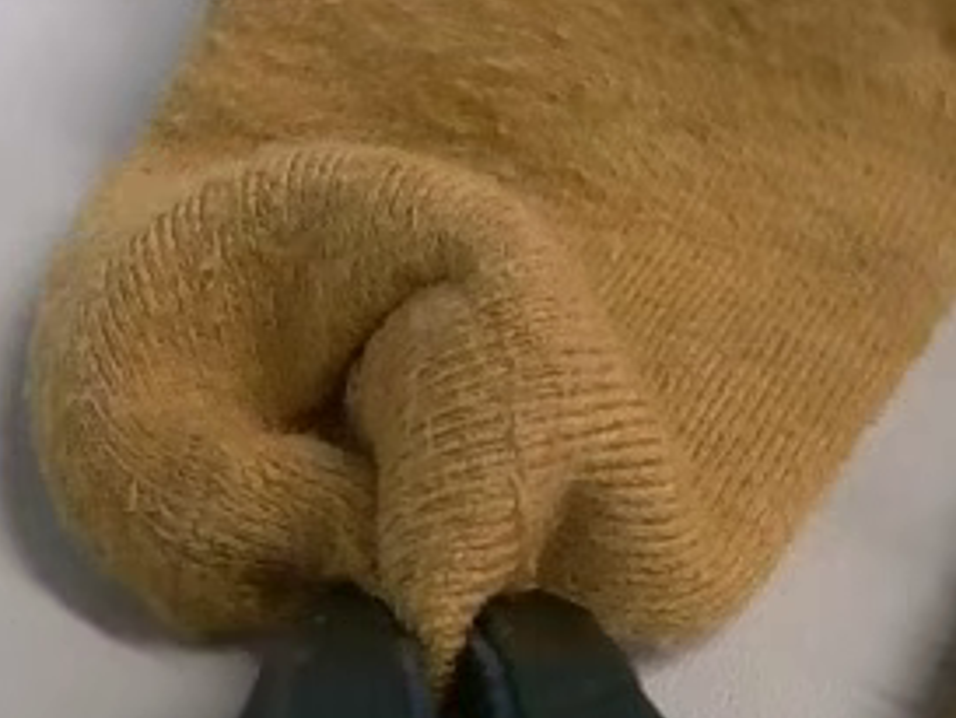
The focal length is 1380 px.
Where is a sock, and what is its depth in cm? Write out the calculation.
Position in the image: (576, 162)
Edges: (206, 20), (893, 383)
Span in pixels = √((893 − 206)² + (383 − 20)²) = 777 px
Actual span ≈ 7.0 cm
Depth = focal length × actual span / span in pixels = 1380 × 7.0 / 777 = 12.4 cm
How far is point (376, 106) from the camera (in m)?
0.125
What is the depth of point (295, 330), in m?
0.105
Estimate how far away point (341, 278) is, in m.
0.103
